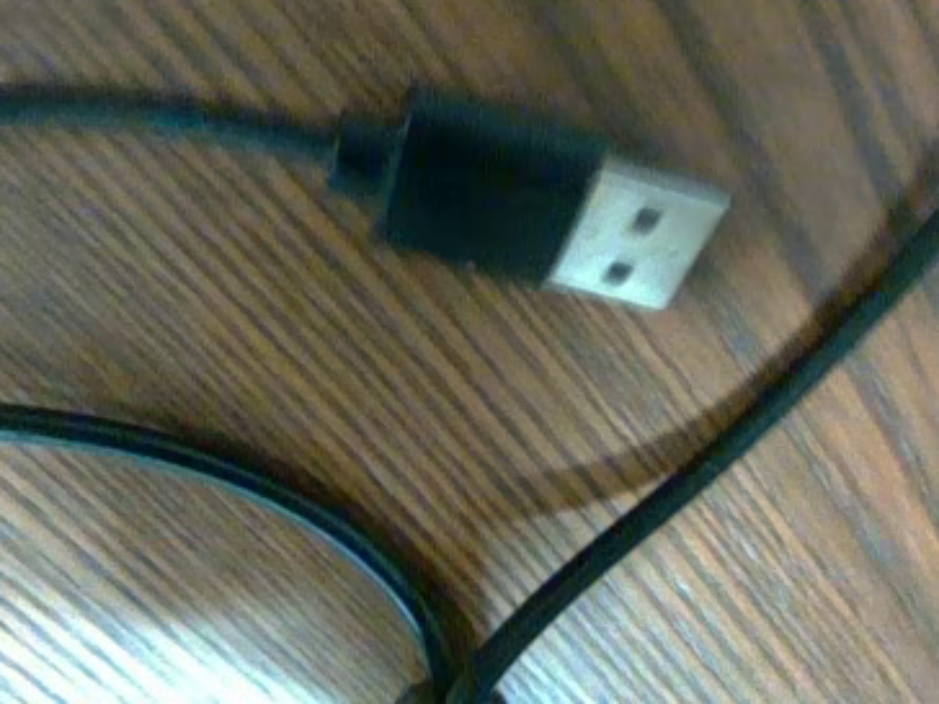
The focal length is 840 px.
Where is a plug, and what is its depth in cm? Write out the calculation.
Position in the image: (499, 189)
Endpoints: (339, 145), (700, 251)
Size in the image = √((700 − 339)² + (251 − 145)²) = 376 px
Real size ≈ 3.6 cm
Depth = focal length × real size ÷ size in the image = 840 × 3.6 ÷ 376 = 8.0 cm
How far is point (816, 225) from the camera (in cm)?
8.6
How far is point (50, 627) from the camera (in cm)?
8.7
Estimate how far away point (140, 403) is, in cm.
8.1
